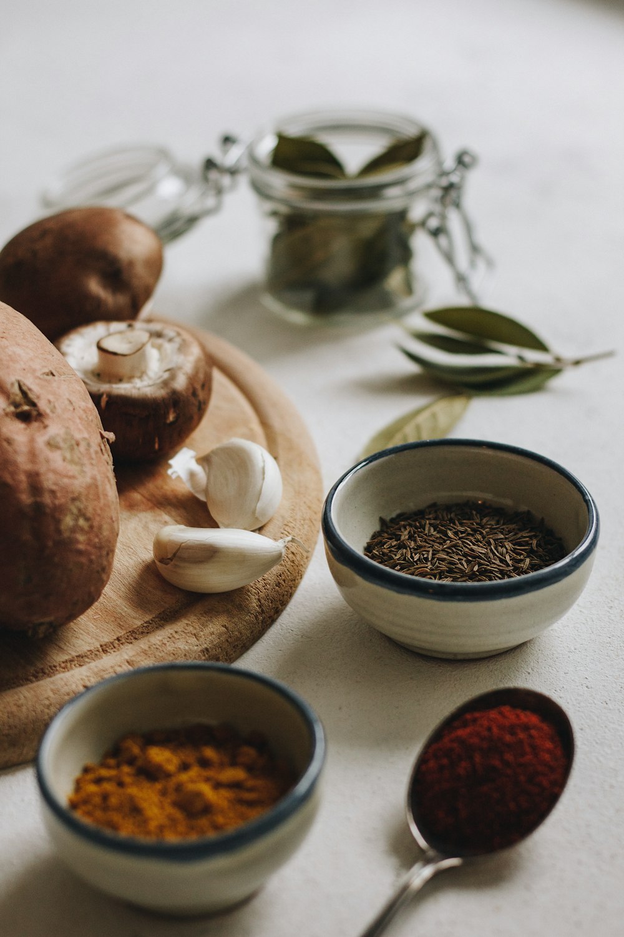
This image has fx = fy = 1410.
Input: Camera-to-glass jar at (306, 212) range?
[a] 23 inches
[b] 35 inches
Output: [a] 23 inches
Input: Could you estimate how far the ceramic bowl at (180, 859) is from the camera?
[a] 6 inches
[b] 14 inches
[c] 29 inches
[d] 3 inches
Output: [b] 14 inches
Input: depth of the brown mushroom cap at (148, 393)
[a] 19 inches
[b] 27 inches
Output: [a] 19 inches
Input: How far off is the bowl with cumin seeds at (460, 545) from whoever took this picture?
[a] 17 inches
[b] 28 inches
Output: [a] 17 inches
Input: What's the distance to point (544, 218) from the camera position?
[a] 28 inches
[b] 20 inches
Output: [a] 28 inches
